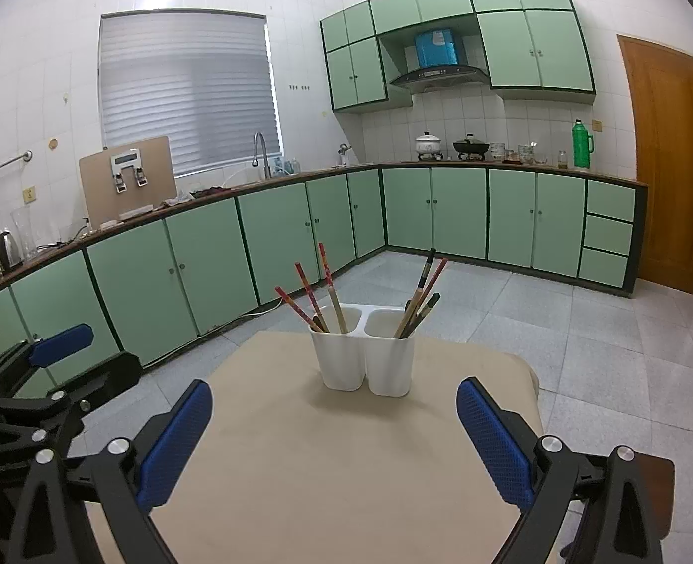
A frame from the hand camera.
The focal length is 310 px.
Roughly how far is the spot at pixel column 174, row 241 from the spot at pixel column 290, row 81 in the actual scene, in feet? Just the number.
6.0
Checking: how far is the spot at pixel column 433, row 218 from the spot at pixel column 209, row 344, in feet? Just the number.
6.1
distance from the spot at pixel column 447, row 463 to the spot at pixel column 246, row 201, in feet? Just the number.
5.3
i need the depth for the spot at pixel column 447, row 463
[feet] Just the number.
1.0
